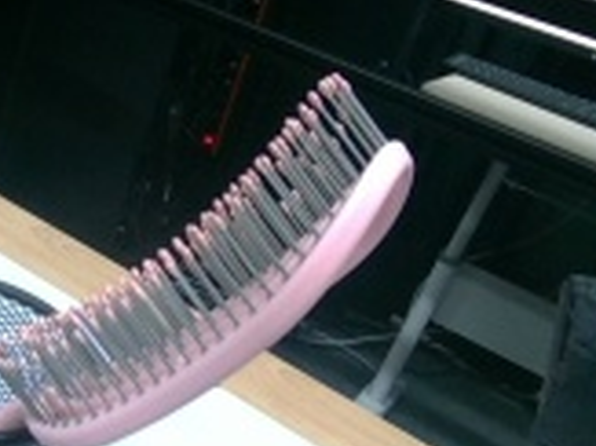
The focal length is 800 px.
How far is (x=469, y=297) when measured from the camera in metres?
1.75

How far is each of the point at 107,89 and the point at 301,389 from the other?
1250 mm

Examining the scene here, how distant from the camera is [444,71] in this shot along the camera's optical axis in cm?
147.7

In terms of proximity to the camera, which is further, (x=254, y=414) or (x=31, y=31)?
(x=31, y=31)

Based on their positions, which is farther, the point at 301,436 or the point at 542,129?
the point at 542,129

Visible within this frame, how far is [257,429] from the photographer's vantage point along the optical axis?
424 mm

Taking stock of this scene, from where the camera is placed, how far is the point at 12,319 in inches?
10.63

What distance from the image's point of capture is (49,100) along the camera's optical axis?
5.433 feet

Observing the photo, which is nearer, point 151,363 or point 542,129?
point 151,363

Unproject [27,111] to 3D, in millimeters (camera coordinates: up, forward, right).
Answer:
(246, 1671, -588)

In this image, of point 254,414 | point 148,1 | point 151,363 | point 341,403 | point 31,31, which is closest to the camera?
point 151,363

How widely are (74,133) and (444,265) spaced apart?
815 millimetres

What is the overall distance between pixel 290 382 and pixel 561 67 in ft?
4.16

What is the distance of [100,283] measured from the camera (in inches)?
21.04

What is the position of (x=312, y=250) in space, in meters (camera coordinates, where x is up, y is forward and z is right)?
(-0.006, 0.162, 0.002)

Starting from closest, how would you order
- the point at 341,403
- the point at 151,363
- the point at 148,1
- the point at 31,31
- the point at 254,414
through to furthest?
the point at 151,363 → the point at 254,414 → the point at 341,403 → the point at 148,1 → the point at 31,31

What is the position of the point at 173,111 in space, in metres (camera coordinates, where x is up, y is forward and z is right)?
(0.251, 1.784, -0.282)

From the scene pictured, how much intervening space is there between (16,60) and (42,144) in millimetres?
191

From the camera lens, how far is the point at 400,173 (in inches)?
6.94

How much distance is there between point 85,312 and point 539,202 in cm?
167.2

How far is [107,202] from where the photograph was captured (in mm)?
1718

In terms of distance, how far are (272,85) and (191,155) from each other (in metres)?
0.27

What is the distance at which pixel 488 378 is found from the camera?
213.4cm
